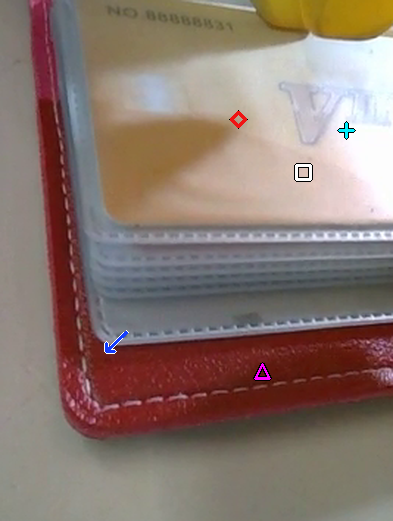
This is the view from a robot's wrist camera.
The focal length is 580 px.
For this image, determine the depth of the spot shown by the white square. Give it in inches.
4
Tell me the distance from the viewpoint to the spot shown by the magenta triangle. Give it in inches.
3
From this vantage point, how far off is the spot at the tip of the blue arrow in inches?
3
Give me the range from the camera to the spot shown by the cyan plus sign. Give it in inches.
4
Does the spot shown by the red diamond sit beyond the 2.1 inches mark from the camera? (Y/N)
Y
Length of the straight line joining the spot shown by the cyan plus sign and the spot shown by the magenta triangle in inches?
2
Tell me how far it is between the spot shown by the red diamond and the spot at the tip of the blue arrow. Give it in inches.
2
